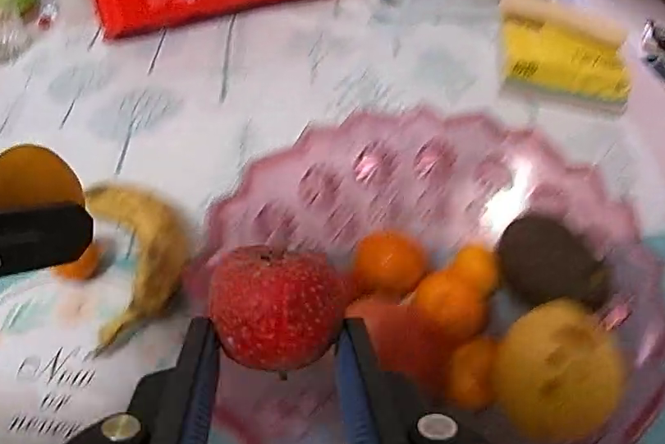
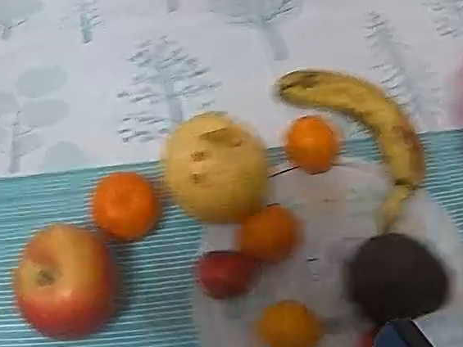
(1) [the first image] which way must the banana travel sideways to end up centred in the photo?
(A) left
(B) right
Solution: B
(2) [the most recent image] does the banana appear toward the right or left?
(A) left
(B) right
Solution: B
